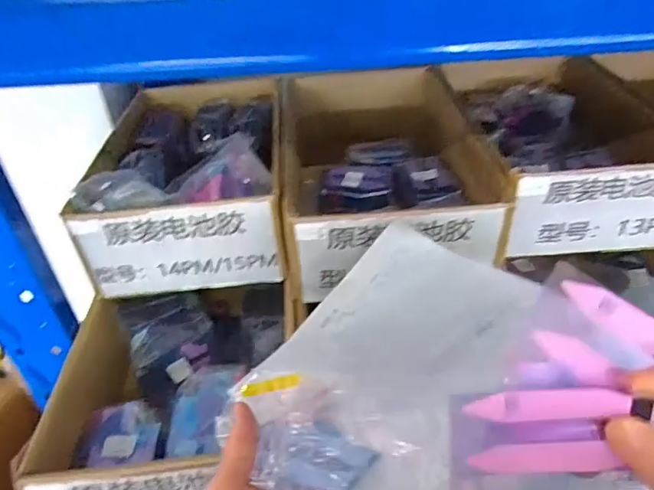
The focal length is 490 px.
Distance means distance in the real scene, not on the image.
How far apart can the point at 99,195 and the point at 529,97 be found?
0.607 metres

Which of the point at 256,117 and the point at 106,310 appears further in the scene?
the point at 256,117

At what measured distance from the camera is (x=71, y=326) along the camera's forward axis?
50.5cm

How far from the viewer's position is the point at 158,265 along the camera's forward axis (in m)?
0.522

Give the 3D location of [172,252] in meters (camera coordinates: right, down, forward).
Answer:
(-0.161, 0.008, 0.514)

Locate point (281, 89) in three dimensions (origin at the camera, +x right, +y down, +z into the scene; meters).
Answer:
(-0.067, -0.229, 0.722)

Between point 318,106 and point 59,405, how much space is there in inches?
20.61

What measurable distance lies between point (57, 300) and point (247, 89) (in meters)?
0.429

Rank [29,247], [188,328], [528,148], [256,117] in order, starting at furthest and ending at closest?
[256,117], [528,148], [188,328], [29,247]

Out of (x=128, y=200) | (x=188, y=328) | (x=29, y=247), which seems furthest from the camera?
(x=188, y=328)

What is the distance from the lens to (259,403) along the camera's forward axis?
323mm

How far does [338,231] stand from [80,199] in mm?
262

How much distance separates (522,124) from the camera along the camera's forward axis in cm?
71.0

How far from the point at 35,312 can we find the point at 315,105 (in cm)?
47.3

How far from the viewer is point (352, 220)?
47.2cm

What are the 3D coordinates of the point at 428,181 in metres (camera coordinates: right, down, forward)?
(0.124, -0.077, 0.599)

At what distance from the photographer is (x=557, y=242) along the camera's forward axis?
1.794 feet

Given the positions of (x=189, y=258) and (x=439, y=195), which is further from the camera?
(x=439, y=195)

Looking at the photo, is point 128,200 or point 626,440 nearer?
point 626,440

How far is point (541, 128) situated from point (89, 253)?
1.975 feet

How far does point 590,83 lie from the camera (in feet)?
2.408

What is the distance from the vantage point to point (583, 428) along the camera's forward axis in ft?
0.762

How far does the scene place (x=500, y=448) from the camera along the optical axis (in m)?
0.237
